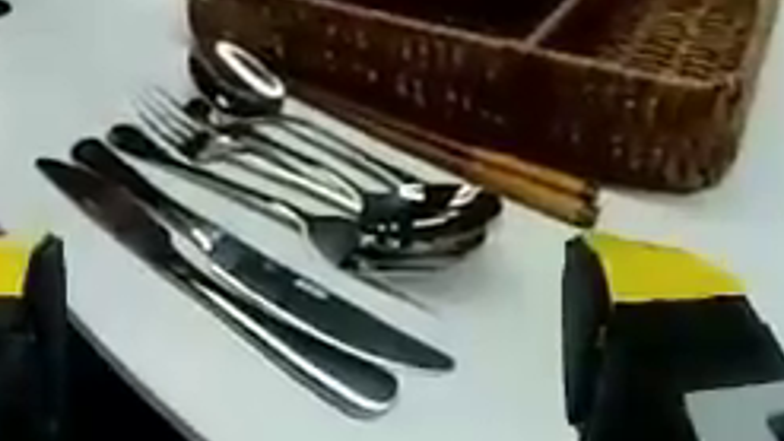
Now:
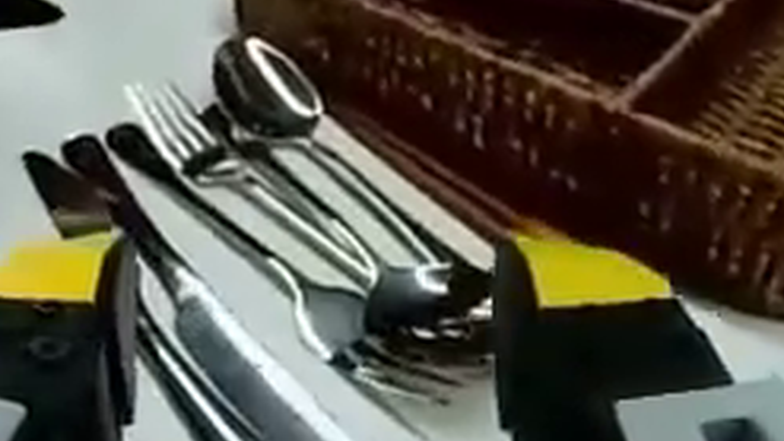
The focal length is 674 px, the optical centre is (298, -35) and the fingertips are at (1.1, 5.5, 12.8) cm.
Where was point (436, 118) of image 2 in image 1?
[382, 87]
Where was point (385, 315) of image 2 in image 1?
[377, 222]
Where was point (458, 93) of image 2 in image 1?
[399, 62]
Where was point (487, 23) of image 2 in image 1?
[404, 7]
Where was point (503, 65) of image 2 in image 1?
[433, 31]
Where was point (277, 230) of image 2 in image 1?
[272, 182]
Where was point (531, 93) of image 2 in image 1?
[458, 50]
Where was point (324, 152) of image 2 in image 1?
[296, 122]
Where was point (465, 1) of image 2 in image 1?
out of view
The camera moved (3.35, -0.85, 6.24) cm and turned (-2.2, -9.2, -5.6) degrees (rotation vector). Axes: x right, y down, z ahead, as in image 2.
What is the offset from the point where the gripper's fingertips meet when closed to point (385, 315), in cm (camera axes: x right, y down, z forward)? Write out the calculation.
Match in image 1: (377, 222)
Lens distortion: too large to triangulate
Estimated depth ≈ 17.2 cm
Right of the camera ≈ 2.5 cm
Down from the camera ≈ 10.0 cm
From the fingertips = (right, down, depth) − fingertips = (2.5, 10.0, 17.2) − (1.1, 5.5, 12.8) = (1.4, 4.5, 4.4) cm
Is that point where the fingertips would close? no
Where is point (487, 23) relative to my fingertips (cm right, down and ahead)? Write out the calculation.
Match in image 1: (404, 7)
Lens distortion: too large to triangulate
Estimated depth ≈ 33.9 cm
Right of the camera ≈ 9.8 cm
Down from the camera ≈ 3.1 cm
From the fingertips = (right, down, depth) − fingertips = (9.8, 3.1, 33.9) − (1.1, 5.5, 12.8) = (8.7, -2.4, 21.1) cm
Is that point where the fingertips would close? no
